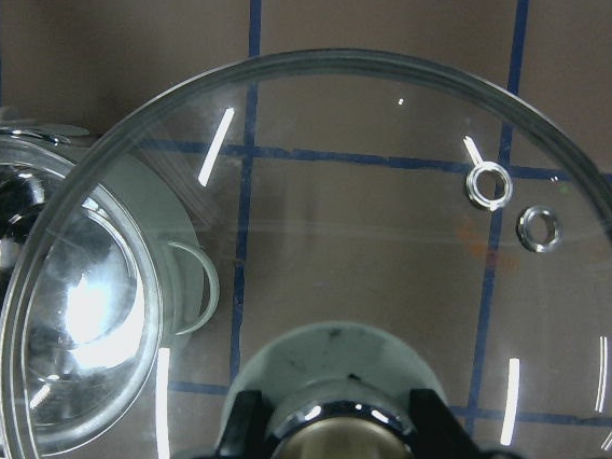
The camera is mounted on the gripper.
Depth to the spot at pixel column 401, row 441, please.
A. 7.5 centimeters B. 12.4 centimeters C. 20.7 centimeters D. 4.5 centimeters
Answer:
B
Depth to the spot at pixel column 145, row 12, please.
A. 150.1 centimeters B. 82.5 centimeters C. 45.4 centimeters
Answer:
C
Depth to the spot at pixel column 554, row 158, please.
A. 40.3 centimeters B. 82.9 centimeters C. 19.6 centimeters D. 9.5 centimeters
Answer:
C
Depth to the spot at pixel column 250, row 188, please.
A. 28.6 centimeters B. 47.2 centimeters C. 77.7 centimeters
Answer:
B
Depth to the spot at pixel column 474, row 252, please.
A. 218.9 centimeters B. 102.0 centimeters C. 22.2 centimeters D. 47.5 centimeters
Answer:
D
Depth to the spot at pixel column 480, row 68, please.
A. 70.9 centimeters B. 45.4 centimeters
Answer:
B
